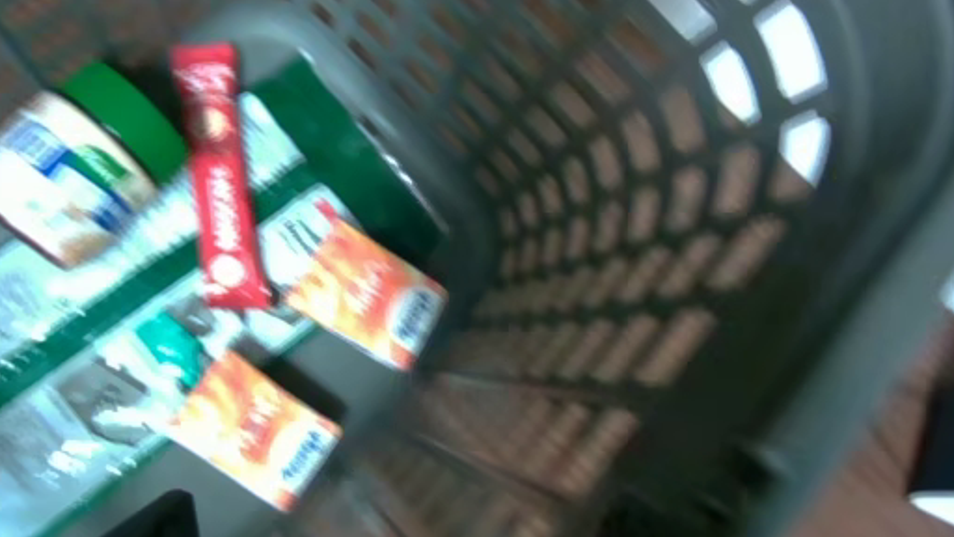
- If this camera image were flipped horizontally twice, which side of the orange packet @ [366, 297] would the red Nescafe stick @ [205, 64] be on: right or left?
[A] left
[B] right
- A
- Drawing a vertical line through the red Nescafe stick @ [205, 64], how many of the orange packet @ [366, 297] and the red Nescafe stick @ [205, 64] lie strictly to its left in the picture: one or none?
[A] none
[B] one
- A
